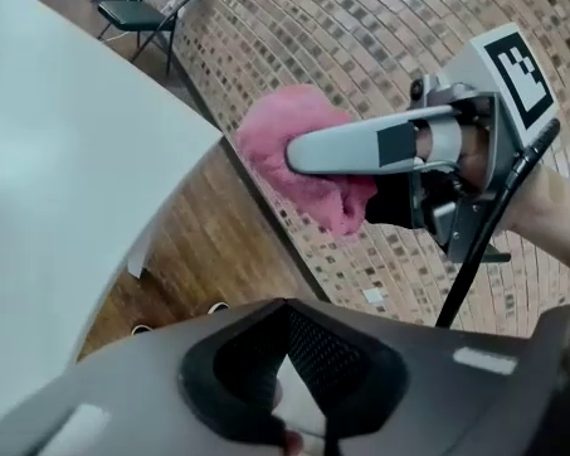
[request] I need the actual distance from pixel (247, 190) to pixel (282, 253), not the on-screen one. Answer in millimetres. Number only.
[reply] 454
[request] Please tell me the depth of pixel (181, 146) as seen from the camera. Answer in millimetres. Number only.
[reply] 146
[request] Need depth of pixel (247, 190) from the camera. Answer in millimetres. Number only.
[reply] 1173
[request] Q: distance between pixel (181, 285) and pixel (245, 74) (millimetres)? Number only.
[reply] 1097
[request] In this image, is pixel (245, 74) over 340mm away from the camera? Answer yes or no.
[reply] Yes
[request] For pixel (282, 253) and pixel (181, 285), which is farther from the camera?
[reply] pixel (282, 253)
[request] Estimate the true distance between pixel (301, 276) and pixel (181, 146). Answer in millimetres. Number only.
[reply] 1162
[request] What is the depth value of pixel (432, 323) (millimetres)? Number only.
[reply] 854
